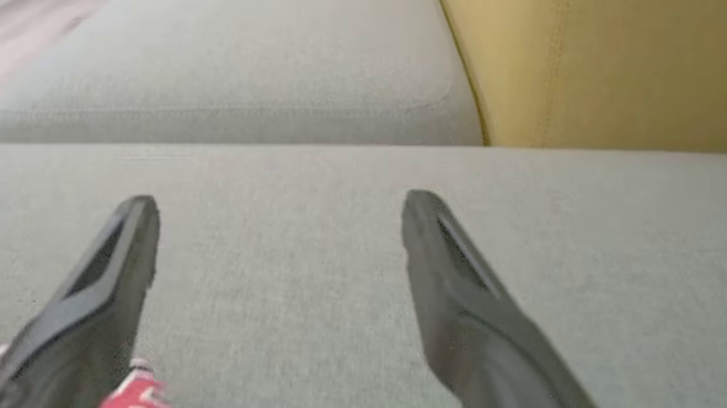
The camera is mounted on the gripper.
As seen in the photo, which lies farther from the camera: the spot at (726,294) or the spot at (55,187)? the spot at (55,187)
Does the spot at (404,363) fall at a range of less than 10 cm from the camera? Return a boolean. false
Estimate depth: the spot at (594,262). about 34.0 cm
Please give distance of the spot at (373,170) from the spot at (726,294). about 20.9 cm
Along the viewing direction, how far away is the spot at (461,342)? about 8.4 cm
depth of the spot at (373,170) about 42.6 cm
